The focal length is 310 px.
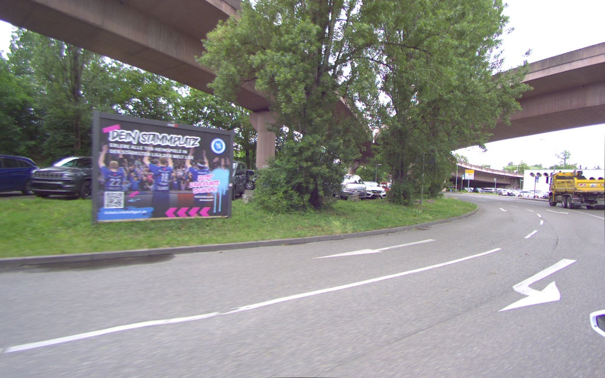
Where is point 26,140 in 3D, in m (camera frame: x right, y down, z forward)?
(-23.34, -4.14, 26.06)

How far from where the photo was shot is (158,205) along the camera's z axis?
8887 mm

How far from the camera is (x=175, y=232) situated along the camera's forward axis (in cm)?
838

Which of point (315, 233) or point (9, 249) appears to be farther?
point (315, 233)

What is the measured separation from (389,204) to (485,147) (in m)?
12.6

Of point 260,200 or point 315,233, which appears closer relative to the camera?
point 315,233

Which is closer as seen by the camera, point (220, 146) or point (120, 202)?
point (120, 202)

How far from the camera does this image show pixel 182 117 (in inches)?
1412

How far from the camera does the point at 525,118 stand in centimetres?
3333

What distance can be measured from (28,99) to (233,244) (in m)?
30.1

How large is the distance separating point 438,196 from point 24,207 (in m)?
28.4

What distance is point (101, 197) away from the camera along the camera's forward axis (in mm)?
7978

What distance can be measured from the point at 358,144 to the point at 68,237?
946 cm

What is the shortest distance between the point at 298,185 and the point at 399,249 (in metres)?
5.48

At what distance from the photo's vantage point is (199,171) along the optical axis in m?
9.57

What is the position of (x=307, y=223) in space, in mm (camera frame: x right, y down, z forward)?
(79, 1050, 10558)

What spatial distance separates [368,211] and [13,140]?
96.5ft

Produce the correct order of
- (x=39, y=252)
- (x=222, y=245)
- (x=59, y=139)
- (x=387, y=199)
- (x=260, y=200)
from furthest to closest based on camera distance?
(x=59, y=139), (x=387, y=199), (x=260, y=200), (x=222, y=245), (x=39, y=252)

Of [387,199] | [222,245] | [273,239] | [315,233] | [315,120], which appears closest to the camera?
[222,245]

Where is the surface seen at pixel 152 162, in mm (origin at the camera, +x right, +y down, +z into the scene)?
(-4271, -778, 8724)

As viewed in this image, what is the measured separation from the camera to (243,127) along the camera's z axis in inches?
1763

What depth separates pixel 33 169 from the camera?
1080 cm

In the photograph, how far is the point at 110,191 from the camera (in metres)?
8.09
